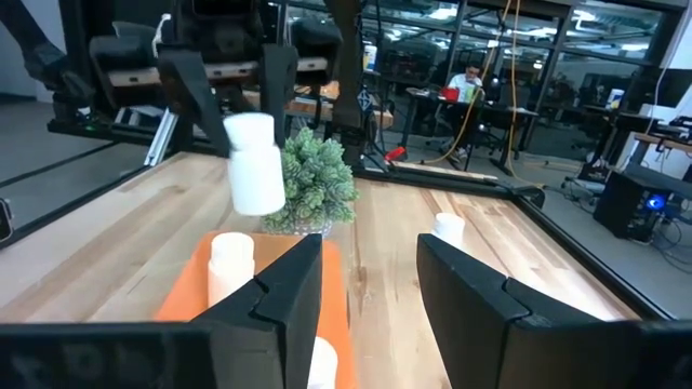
the depth move for the plant to reach the bottle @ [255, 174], relative to the camera, is closer
Side of the gripper the plant is on (as seen in the image): left
To line up with the gripper, the bottle must be moved to the right in this image.
